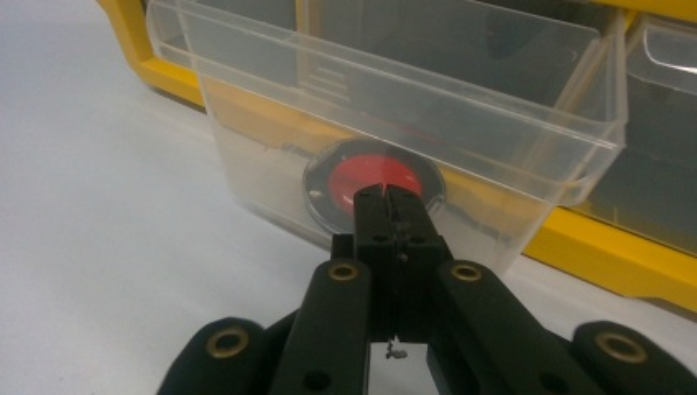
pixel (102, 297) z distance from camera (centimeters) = 15.0
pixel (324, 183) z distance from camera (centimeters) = 12.9
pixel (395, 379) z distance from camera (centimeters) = 13.1
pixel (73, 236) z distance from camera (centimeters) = 16.9
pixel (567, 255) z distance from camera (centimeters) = 16.1
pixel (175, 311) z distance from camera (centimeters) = 14.7
